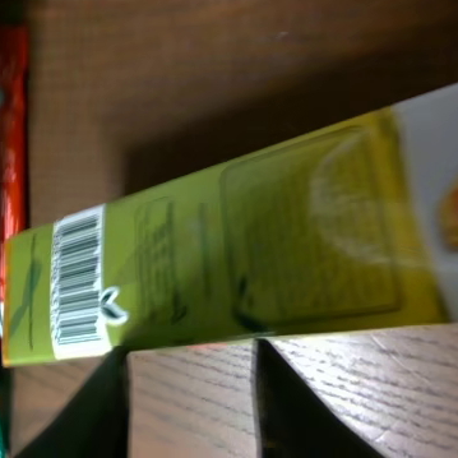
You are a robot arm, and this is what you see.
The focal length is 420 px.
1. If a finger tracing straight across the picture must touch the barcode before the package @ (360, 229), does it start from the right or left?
left
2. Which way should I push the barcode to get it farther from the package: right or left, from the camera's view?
left
